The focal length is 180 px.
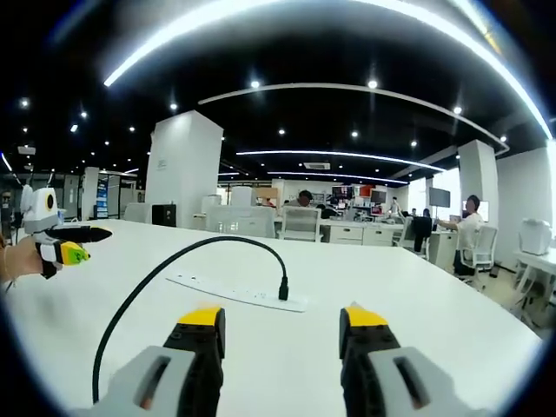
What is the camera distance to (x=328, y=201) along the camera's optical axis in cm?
518.1

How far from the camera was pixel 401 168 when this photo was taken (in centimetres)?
474.9

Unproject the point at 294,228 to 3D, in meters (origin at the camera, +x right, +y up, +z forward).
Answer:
(0.158, -0.110, 2.210)

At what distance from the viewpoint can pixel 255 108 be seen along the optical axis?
3199 mm

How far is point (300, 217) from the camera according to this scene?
2155mm

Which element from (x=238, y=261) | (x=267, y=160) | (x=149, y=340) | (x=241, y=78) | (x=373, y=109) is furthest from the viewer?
(x=267, y=160)

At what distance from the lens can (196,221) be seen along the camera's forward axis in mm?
2837

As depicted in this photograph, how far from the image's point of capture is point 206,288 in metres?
0.326

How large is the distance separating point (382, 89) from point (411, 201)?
4121 millimetres

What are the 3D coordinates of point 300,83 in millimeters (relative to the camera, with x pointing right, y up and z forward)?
(272, 1930, 2075)

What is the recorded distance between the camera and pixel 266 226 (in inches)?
48.13

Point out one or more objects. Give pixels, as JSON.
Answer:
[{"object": "desk", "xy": [452, 330]}]

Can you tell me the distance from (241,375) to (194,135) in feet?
10.549

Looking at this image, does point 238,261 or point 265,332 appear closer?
point 265,332

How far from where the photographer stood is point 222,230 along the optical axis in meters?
1.111

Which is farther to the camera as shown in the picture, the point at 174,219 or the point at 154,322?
the point at 174,219

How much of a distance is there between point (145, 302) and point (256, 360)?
216mm

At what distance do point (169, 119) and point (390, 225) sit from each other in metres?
4.027
